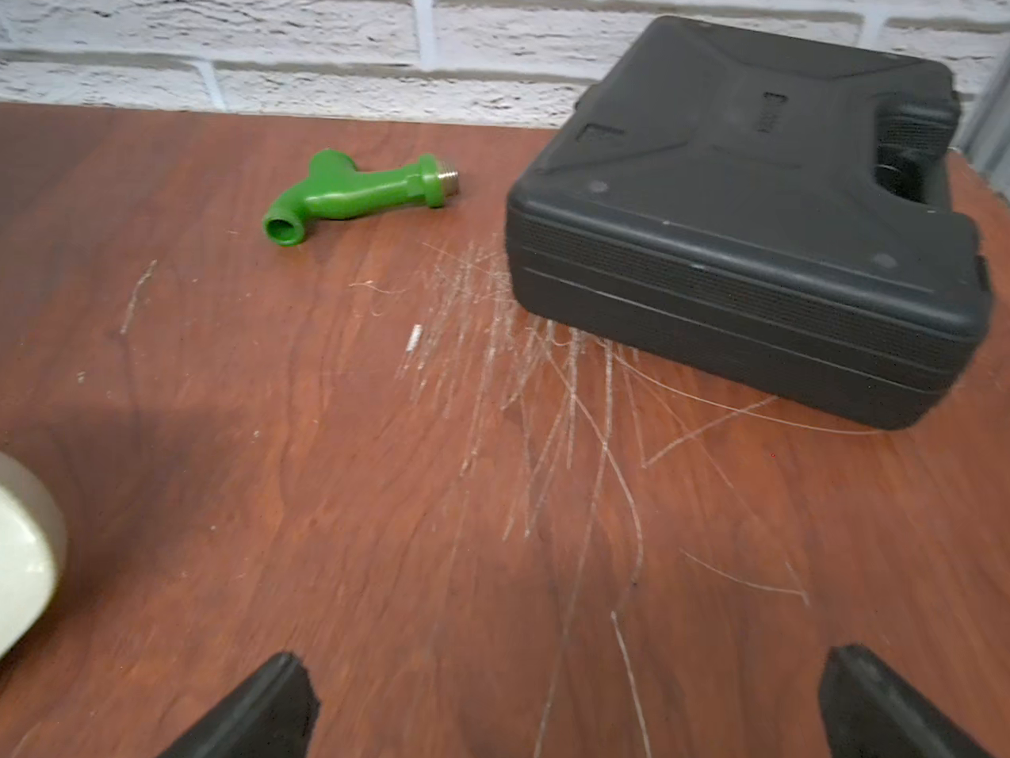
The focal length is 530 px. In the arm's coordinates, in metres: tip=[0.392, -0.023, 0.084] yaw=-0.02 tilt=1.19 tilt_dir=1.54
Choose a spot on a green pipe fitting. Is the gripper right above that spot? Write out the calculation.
Green pipe fitting: pixel (355, 193)
Spot straight below the gripper: (570, 754)
Error right in the picture ≈ -0.121 m
Error up in the picture ≈ 0.240 m
Picture right, in the arm's axes = (cos(yaw), sin(yaw)) = (cos(-0.02), sin(-0.02)) = (1.000, -0.020)
Picture up, in the arm's axes = (-sin(yaw), cos(yaw)) = (0.020, 1.000)
Move = error right · picture right + error up · picture up = -0.121 · (1.000, -0.020) + 0.240 · (0.020, 1.000) = (-0.116, 0.242) m
Target = tip + move = (0.392, -0.023) + (-0.116, 0.242) = (0.276, 0.219) m
Length of the move = √((-0.116)² + 0.242²) = 0.268 m
Lined up (within 0.02 m)? 0.268 ≥ 0.02, so no
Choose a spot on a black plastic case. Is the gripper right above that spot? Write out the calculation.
Black plastic case: pixel (744, 223)
Spot straight below the gripper: (570, 754)
Error right in the picture ≈ 0.063 m
Error up in the picture ≈ 0.150 m
Picture right, in the arm's axes = (cos(yaw), sin(yaw)) = (cos(-0.02), sin(-0.02)) = (1.000, -0.020)
Picture up, in the arm's axes = (-sin(yaw), cos(yaw)) = (0.020, 1.000)
Move = error right · picture right + error up · picture up = 0.063 · (1.000, -0.020) + 0.150 · (0.020, 1.000) = (0.066, 0.149) m
Target = tip + move = (0.392, -0.023) + (0.066, 0.149) = (0.458, 0.126) m
Length of the move = √(0.066² + 0.149²) = 0.163 m
Lined up (within 0.02 m)? 0.163 ≥ 0.02, so no
